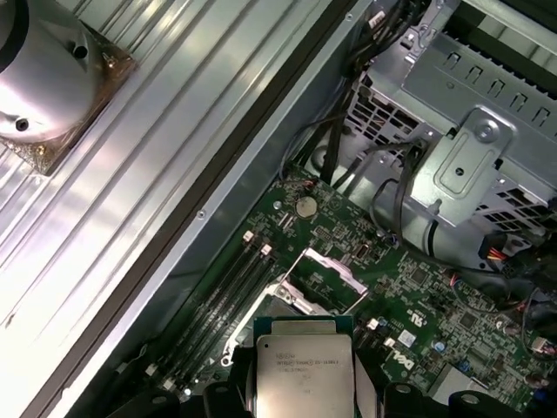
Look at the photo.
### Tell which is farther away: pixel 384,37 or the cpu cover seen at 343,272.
cpu cover seen at 343,272

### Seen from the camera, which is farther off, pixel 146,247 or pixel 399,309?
pixel 399,309

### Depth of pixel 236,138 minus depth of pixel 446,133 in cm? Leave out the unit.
-6.7

